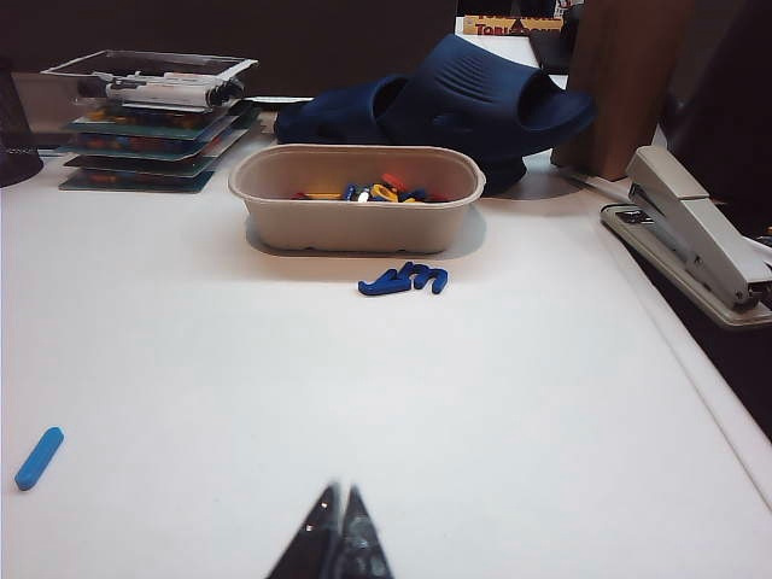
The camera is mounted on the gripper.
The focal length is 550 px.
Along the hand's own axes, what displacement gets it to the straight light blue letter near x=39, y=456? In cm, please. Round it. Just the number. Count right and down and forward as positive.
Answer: -16, +12, +11
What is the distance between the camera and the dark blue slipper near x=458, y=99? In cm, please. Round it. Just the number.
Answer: 47
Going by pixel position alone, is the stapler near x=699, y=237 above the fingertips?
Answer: yes
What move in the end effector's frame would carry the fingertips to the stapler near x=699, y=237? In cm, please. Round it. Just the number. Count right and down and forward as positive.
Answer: +21, +8, +27
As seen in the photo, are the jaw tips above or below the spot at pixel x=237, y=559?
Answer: above
